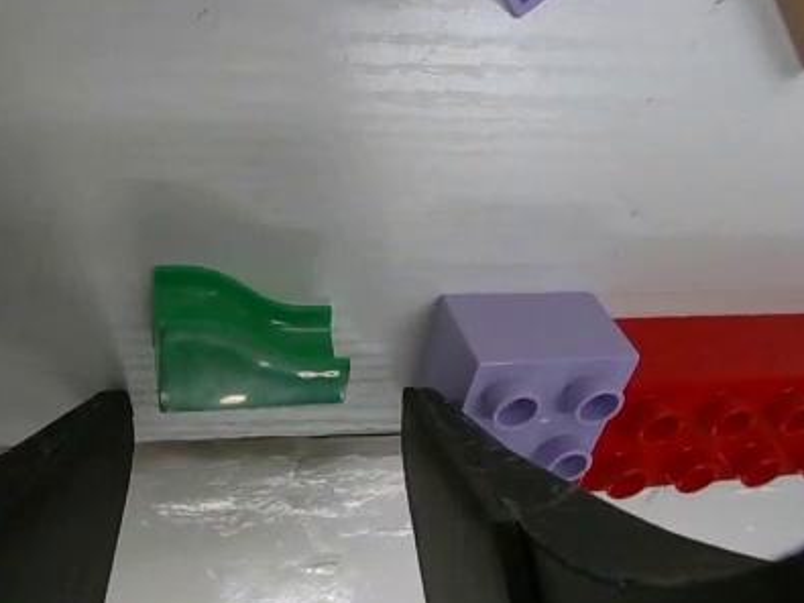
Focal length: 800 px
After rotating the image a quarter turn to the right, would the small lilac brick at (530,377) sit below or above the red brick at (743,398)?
above
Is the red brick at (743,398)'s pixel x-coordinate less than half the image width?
no
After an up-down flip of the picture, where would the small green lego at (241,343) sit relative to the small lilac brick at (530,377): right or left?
left
